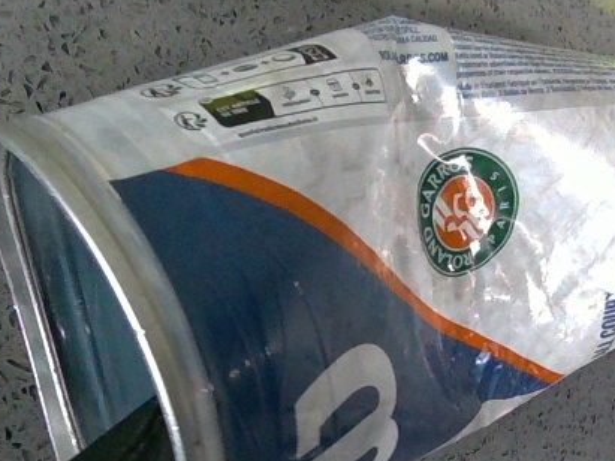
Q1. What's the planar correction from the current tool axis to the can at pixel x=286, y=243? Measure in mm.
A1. left by 20 and up by 29

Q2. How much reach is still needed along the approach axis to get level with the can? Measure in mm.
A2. 7

